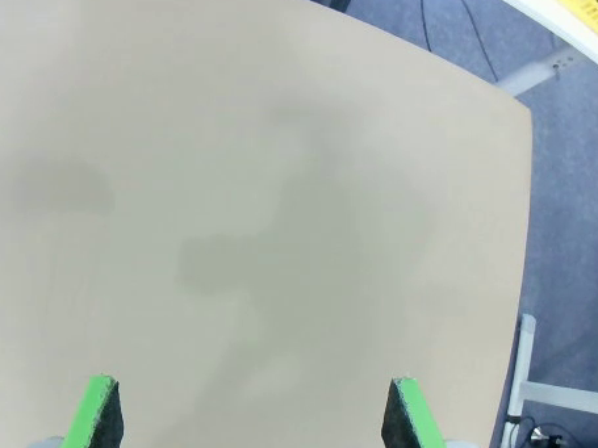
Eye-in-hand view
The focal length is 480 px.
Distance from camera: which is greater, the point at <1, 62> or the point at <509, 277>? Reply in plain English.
Looks like the point at <509, 277>.

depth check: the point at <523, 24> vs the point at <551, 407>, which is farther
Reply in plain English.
The point at <523, 24> is the farther one.

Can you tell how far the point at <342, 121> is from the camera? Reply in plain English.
I'd estimate 37.9 centimeters.

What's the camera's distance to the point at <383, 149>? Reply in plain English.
That's 38.7 centimeters.

